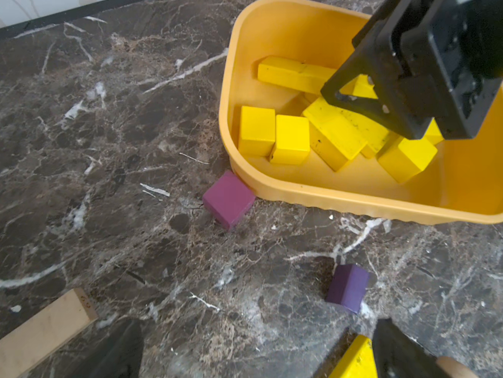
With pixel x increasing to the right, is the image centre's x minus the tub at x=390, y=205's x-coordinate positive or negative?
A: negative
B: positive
A
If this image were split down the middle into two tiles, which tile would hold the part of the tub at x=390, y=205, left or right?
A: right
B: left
A
